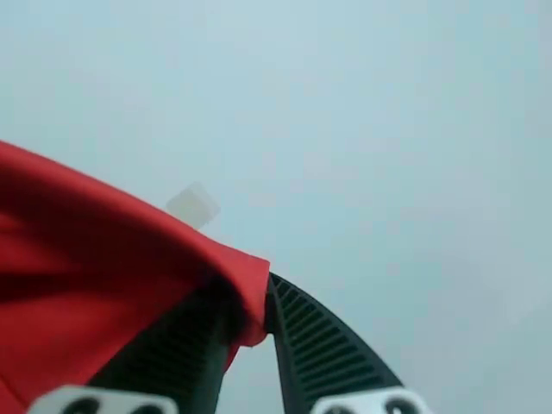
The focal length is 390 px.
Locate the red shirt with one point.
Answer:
(103, 285)

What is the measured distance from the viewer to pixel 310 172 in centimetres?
35.3

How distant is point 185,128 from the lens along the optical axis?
324 millimetres
